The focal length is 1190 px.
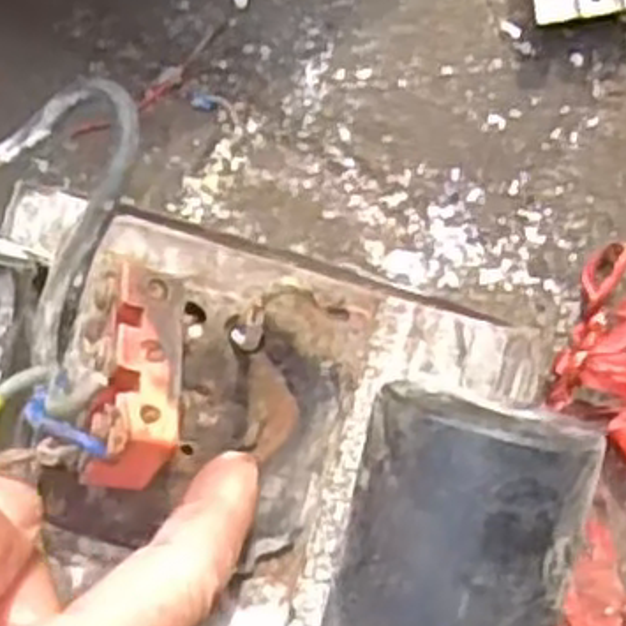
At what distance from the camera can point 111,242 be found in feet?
1.01

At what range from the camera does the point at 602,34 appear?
456 mm

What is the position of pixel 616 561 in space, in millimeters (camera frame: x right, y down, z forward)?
(119, 97, 456)

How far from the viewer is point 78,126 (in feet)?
1.60

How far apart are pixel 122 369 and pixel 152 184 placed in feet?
0.77

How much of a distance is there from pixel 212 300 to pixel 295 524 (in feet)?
0.20

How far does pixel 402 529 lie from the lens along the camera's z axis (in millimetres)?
256

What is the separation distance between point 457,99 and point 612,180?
6.7 centimetres

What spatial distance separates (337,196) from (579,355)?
112mm

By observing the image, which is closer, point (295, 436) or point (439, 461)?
point (439, 461)

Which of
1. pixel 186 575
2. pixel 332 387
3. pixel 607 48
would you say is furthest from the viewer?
pixel 607 48

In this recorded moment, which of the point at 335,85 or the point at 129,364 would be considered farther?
the point at 335,85

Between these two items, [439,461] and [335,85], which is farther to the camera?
[335,85]

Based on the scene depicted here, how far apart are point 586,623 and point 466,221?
164 millimetres

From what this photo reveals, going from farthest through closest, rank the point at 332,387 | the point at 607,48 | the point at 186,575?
the point at 607,48 → the point at 332,387 → the point at 186,575

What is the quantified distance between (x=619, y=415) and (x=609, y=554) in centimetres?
5.7

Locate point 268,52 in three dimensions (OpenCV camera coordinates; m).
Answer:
(-0.016, -0.100, 0.474)

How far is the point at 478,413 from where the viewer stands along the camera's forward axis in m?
0.26

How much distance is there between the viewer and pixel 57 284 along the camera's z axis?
0.31 metres

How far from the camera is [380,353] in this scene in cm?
30.8

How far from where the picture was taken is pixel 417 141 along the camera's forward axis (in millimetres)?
463

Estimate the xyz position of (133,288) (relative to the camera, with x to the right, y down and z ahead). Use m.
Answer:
(-0.039, -0.005, 0.265)

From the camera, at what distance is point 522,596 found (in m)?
0.26
